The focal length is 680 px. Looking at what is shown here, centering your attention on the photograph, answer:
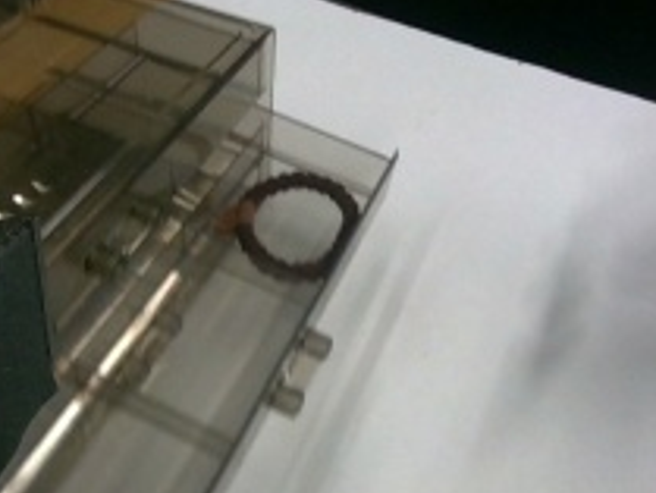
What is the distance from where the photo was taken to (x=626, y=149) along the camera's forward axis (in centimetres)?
42.1

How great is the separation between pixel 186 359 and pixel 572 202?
23.1 centimetres

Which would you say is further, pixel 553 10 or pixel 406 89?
pixel 553 10

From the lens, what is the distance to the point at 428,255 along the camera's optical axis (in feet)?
1.151

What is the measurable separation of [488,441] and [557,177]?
17.6 centimetres

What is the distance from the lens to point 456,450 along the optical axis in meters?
0.286

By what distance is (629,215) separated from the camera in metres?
0.383

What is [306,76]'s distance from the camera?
43.9 centimetres

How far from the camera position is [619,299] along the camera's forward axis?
34.5 centimetres

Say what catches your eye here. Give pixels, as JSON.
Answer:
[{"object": "dark bead bracelet", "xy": [299, 224]}]

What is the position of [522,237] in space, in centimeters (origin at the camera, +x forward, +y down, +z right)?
(36.5, -0.5, 10.4)

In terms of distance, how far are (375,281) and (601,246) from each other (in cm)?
12.7

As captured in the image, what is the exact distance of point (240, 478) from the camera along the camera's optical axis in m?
0.270

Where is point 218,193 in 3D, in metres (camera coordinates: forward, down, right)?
(0.301, -0.024, -0.049)

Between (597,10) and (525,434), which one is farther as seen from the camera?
(597,10)

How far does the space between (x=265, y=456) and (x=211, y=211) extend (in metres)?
0.106

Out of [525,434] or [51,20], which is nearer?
[525,434]

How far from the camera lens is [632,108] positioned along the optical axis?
17.67 inches
